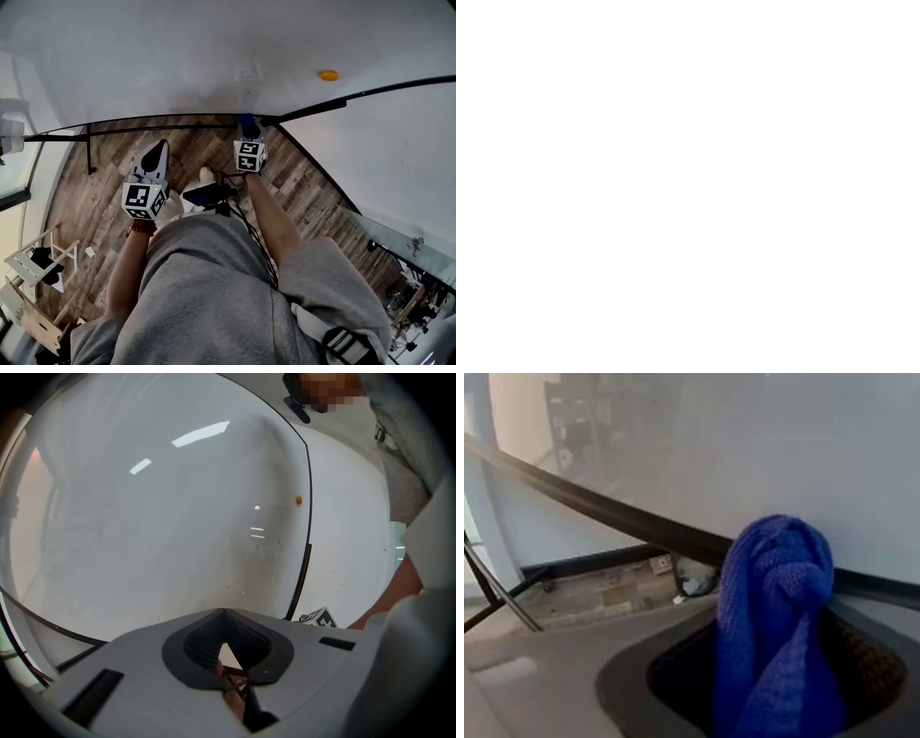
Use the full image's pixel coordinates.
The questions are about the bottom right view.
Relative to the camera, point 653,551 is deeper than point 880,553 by 1.290 m.
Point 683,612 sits 0.097 m from the camera.
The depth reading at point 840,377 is 0.056 m.
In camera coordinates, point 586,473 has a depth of 0.165 m.
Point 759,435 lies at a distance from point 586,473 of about 0.125 m.
